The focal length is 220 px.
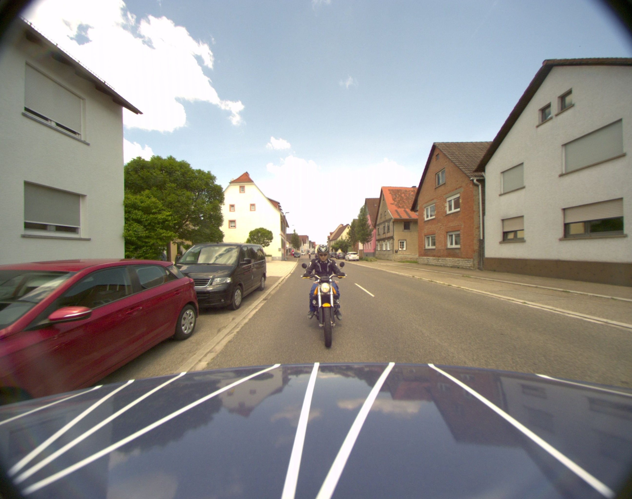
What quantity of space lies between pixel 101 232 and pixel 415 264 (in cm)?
2386

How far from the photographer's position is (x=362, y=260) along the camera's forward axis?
1378 inches

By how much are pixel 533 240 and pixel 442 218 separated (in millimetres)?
7826

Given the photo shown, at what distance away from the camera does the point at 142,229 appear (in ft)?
30.8

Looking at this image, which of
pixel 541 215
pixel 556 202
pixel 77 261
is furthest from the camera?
pixel 541 215

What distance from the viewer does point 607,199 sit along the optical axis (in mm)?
7919

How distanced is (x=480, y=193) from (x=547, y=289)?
8362 millimetres

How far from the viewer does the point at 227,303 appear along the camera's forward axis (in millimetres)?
5435

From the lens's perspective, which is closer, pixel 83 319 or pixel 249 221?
pixel 83 319

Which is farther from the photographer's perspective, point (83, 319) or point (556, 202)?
point (556, 202)

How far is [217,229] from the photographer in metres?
12.3

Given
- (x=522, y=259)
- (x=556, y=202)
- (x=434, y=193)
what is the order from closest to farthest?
(x=556, y=202) < (x=522, y=259) < (x=434, y=193)

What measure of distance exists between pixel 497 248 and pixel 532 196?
3407 mm

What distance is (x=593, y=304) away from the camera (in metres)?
6.24

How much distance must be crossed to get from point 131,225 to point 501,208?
18284 millimetres

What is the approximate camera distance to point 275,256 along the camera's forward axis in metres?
37.2

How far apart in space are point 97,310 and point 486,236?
1759cm

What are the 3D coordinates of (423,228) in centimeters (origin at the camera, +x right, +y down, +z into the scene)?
(1041, -227, 2181)

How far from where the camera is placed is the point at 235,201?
3725 centimetres

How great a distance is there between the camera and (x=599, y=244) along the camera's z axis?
8168 mm

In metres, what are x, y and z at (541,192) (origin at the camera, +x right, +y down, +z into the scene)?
(10.49, -2.80, 10.38)

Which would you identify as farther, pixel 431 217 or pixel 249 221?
pixel 249 221

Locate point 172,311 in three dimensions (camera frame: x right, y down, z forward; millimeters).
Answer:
(-2353, 971, 3594)
